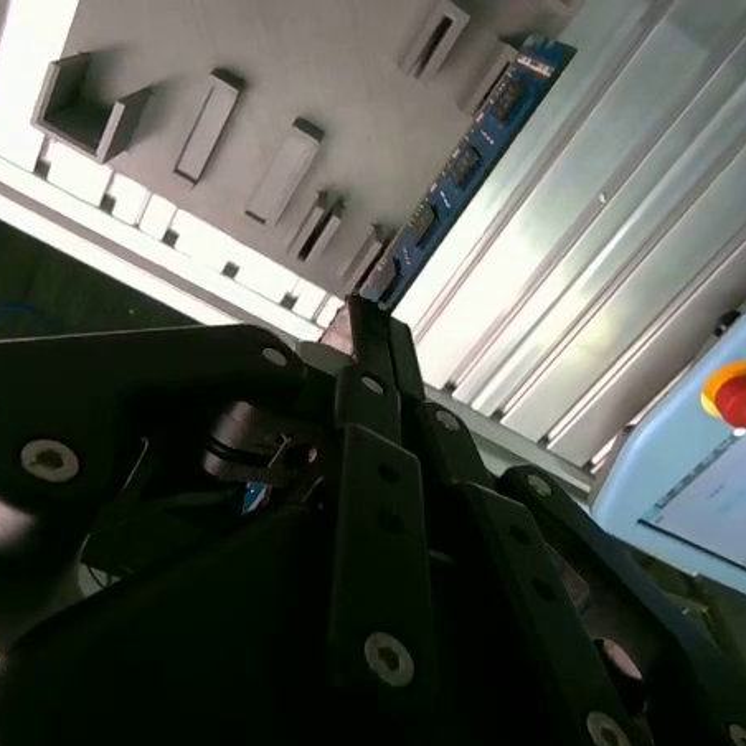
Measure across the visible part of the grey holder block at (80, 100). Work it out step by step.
True size ≈ 4.6 cm
Edges: (45, 82), (136, 128)
Size in pixels = √((136 − 45)² + (128 − 82)²) = 102 px
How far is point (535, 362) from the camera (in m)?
0.411
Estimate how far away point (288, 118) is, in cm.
33.6
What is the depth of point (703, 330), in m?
0.392
